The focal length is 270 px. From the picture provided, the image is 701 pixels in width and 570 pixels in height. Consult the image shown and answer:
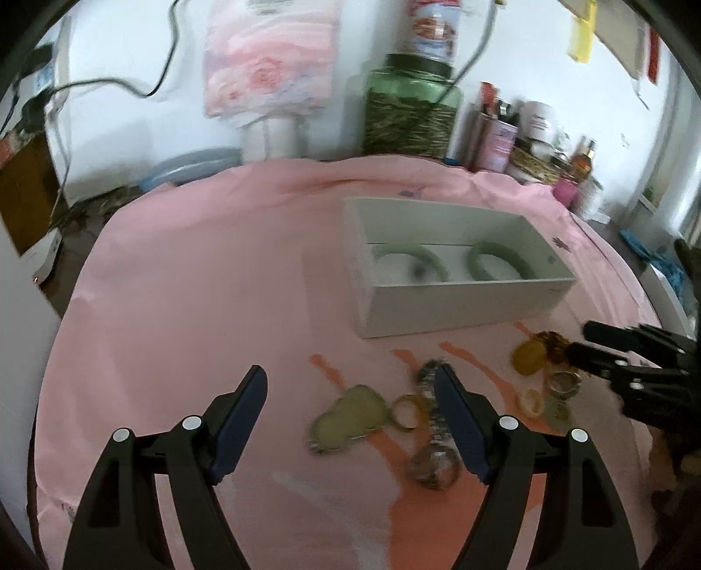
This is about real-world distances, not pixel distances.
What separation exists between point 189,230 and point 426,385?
0.237 metres

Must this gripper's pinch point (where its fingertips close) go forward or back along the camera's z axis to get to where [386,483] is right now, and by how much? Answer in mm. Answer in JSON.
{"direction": "back", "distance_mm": 20}

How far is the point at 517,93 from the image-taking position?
0.954 feet

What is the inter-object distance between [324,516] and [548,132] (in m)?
0.533

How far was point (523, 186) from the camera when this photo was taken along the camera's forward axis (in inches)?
12.90

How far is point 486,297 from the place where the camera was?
0.157 meters

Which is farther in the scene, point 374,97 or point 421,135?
point 421,135

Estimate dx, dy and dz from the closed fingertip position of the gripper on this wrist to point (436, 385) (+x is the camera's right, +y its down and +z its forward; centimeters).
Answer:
(3.7, 0.3, -2.3)

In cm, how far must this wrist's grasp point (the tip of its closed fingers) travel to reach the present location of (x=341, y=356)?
2.7

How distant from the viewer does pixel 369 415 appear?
0.443 feet

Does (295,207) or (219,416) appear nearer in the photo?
(219,416)

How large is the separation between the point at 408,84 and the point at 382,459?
0.342 metres

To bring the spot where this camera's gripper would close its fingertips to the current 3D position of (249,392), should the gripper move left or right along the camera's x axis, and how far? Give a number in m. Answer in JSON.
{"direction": "left", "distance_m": 0.037}

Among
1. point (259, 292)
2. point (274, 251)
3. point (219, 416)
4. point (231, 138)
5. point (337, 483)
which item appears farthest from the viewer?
point (231, 138)

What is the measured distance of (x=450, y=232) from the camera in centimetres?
23.1

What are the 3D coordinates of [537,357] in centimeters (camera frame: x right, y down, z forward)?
(13.3, 4.2, 15.6)

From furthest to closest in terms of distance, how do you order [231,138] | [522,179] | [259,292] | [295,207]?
[522,179]
[231,138]
[295,207]
[259,292]

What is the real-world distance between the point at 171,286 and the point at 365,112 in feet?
0.935

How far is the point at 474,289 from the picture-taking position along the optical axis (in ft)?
0.486

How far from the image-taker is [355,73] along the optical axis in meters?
0.267

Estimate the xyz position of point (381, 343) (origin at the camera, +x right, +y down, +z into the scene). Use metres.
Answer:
(0.019, 0.028, 0.166)

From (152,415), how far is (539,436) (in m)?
0.183

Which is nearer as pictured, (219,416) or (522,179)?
(219,416)

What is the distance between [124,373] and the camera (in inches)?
4.83

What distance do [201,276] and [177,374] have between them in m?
0.080

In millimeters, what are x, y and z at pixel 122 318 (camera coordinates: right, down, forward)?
(-170, 15, 146)

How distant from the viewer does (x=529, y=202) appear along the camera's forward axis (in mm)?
342
